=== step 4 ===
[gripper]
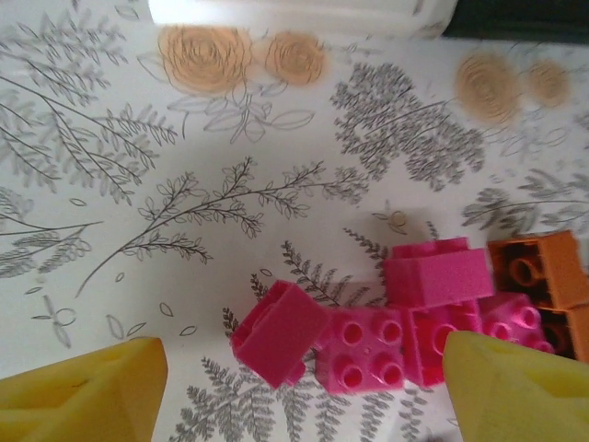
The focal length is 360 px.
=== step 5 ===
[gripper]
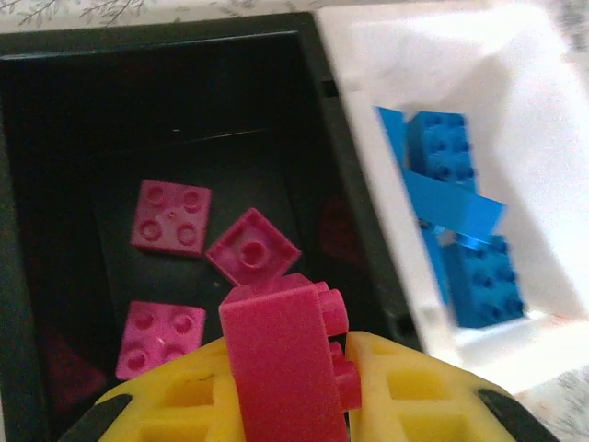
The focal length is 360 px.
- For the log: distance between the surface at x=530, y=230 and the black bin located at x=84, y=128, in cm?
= 23.2
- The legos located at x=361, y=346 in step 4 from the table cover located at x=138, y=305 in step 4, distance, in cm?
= 8.9
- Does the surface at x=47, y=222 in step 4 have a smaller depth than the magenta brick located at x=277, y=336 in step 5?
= no
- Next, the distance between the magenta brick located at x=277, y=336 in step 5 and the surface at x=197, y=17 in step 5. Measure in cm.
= 21.8
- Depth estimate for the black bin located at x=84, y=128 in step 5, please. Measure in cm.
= 15.6
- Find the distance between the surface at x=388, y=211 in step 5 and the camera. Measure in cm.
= 12.7
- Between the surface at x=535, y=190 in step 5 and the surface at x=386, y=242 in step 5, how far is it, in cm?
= 11.9
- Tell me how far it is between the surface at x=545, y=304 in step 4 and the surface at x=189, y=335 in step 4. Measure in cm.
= 15.2
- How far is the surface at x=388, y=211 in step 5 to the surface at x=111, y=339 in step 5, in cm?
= 12.8
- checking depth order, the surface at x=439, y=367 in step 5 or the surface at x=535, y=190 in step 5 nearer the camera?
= surface at x=439, y=367 in step 5
